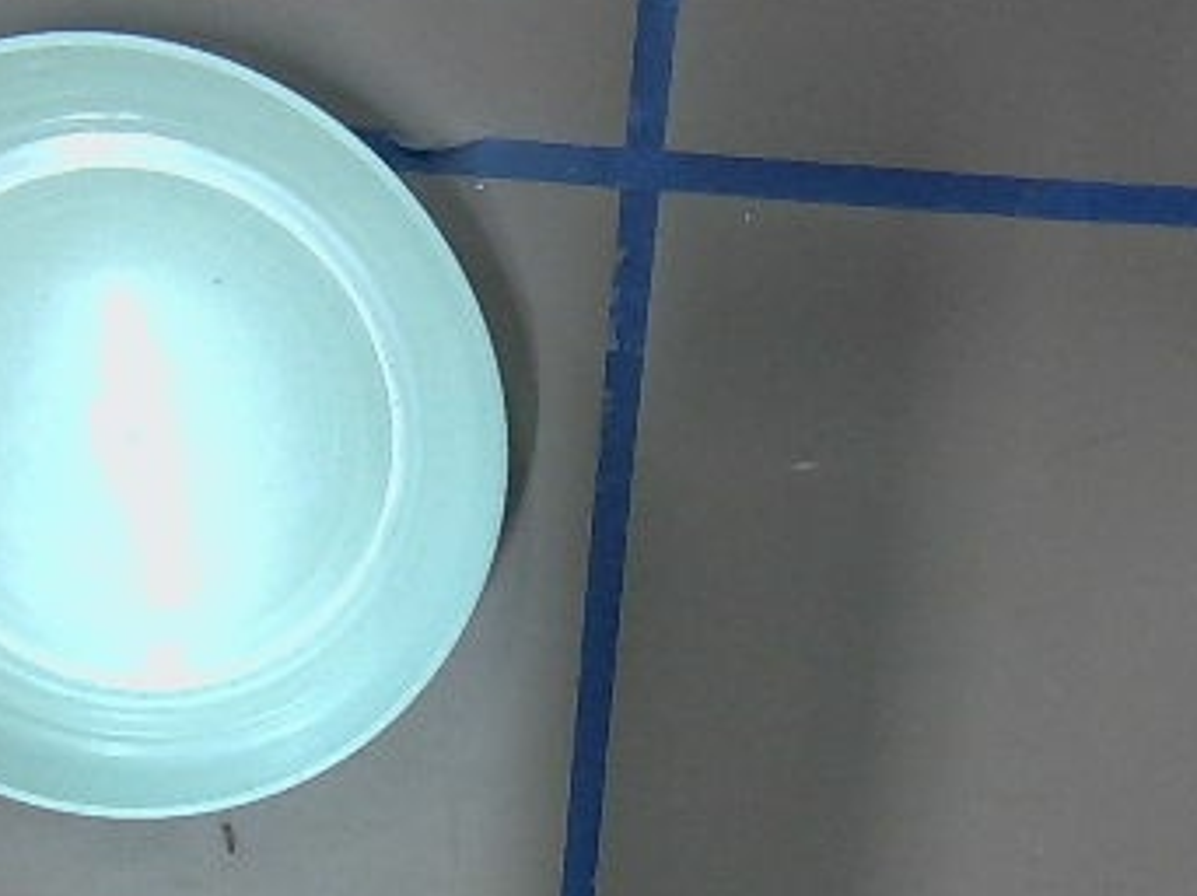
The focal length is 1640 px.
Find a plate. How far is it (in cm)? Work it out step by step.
Pixel: (106, 421)
Endpoints: (108, 36), (108, 813)
Size in pixels = 813 − 36 = 777 px
Actual size ≈ 19.5 cm
Distance = focal length × actual size / size in pixels = 1640 × 19.5 / 777 = 41.2 cm
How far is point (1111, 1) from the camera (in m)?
0.404
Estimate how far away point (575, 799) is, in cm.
46.9
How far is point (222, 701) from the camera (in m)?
0.443
